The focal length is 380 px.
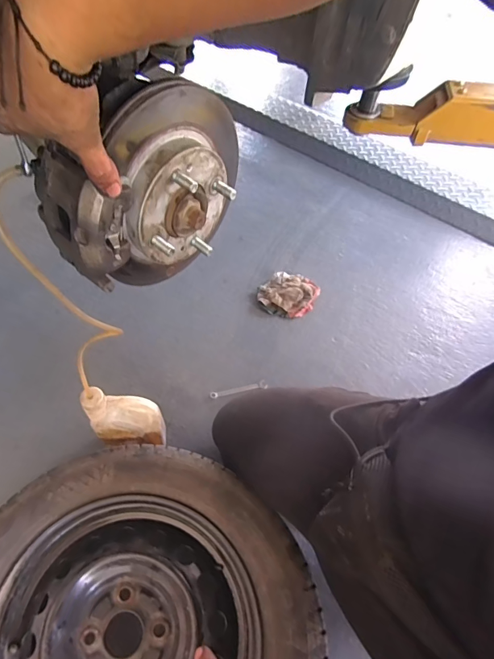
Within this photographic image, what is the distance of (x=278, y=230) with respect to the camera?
4.244 ft

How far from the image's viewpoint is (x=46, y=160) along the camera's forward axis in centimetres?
37.8

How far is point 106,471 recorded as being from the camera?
0.586 meters

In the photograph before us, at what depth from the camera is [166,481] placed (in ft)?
1.956

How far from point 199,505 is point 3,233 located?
467 millimetres

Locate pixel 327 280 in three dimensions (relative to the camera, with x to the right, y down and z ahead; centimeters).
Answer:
(21.8, -12.2, 115.4)

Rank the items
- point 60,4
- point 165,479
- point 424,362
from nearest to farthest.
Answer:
point 60,4, point 165,479, point 424,362

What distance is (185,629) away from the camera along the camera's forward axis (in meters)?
0.475

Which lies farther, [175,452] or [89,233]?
[175,452]

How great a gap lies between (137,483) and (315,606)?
0.325m

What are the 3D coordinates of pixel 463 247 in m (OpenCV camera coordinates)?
(0.627, -0.220, 1.264)

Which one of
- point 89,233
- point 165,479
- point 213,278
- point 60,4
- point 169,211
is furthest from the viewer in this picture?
point 213,278

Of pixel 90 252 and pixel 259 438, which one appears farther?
pixel 259 438

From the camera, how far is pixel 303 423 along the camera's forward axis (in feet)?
1.880

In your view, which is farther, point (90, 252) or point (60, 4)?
point (90, 252)

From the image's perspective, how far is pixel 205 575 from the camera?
0.535m

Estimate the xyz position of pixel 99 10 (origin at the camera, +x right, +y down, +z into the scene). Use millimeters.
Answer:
(-89, -181, 246)

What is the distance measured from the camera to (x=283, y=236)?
4.184 ft

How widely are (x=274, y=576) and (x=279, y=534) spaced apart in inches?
2.45

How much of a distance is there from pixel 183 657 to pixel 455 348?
90.9cm

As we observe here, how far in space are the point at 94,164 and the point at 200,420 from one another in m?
0.633

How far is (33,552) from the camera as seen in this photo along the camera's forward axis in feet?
1.705

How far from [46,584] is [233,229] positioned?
41.50 inches
